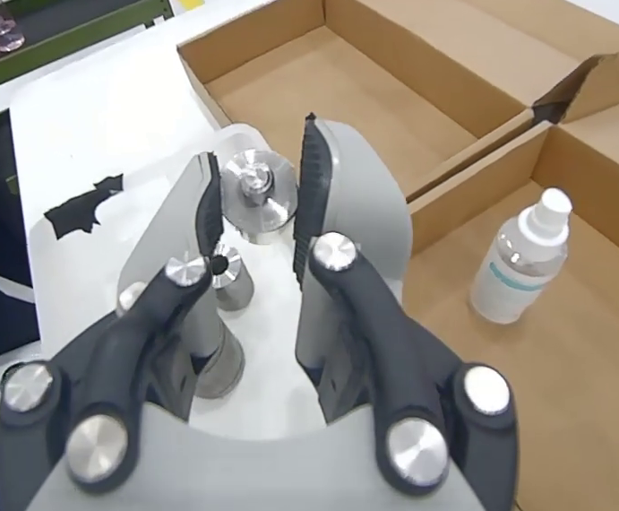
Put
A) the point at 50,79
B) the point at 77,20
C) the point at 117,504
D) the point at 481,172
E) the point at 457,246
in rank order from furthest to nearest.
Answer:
the point at 77,20 → the point at 50,79 → the point at 457,246 → the point at 481,172 → the point at 117,504

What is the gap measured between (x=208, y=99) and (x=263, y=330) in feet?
0.824

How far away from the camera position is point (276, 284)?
14.94 inches

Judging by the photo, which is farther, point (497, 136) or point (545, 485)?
point (497, 136)

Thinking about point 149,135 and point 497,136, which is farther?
point 149,135

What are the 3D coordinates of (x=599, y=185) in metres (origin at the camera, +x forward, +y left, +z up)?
(0.333, -0.222, 0.052)

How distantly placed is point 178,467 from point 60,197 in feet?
1.576

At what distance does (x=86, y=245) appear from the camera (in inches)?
13.83

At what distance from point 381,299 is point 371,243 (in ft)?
0.070

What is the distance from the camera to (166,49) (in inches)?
22.06

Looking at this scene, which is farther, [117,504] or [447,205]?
[447,205]

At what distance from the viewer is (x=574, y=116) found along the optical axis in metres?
0.334

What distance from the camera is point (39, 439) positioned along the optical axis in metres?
0.068

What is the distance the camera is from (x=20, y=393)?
2.82 inches

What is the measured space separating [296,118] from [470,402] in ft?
1.390

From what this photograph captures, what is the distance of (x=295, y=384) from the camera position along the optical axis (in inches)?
13.49

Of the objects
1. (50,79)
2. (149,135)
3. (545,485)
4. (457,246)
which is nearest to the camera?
(545,485)

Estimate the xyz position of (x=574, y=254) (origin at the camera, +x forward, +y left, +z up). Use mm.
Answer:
(354, -208, 1)

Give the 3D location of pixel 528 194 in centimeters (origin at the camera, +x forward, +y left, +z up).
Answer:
(38.1, -19.0, 5.2)

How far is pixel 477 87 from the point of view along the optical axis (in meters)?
0.379

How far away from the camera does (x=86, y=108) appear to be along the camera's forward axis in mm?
524

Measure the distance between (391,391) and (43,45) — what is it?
113.4cm

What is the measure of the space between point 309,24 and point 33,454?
22.27 inches
